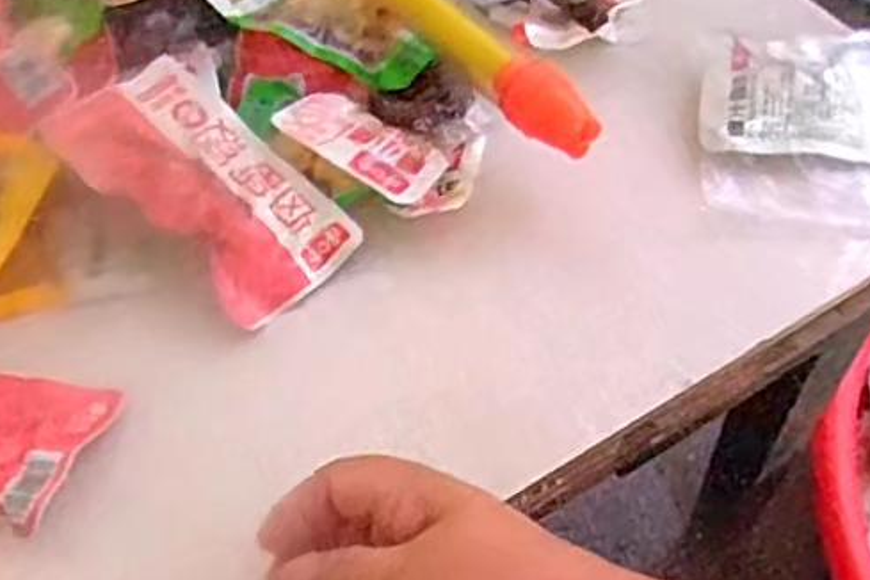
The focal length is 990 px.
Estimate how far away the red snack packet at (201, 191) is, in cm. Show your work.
Edges: (110, 84), (305, 296)
Actual size ≈ 13.5 cm
Size in pixels = sqrt((305 - 110)^2 + (296 - 84)^2) = 288 px
Depth = focal length * actual size / size in pixels = 990 * 13.5 / 288 = 46.4 cm
